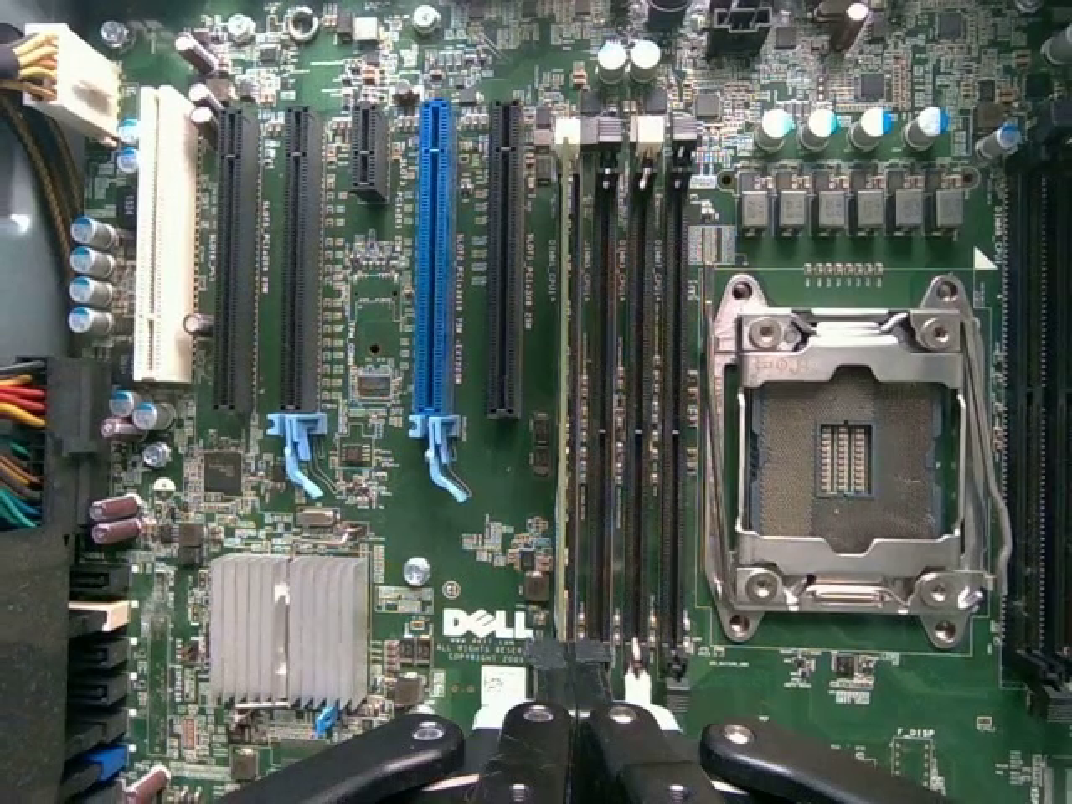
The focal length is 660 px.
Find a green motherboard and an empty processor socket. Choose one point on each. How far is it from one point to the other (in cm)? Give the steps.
Green motherboard: at (503, 555), depth ≈ 19.5 cm
Empty processor socket: at (848, 458), depth ≈ 18.6 cm
Gap in the image plane ≈ 10.2 cm
Depth gap = 19.5 - 18.6 = 0.9 cm
Distance = √(gap in the image plane² + depth gap²) = √(10.2² + 0.9²) = 10.2 cm
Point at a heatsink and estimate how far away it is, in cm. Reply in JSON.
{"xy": [288, 630], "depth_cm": 19.2}
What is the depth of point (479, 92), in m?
0.20
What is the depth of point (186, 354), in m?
0.20
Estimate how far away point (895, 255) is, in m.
0.19
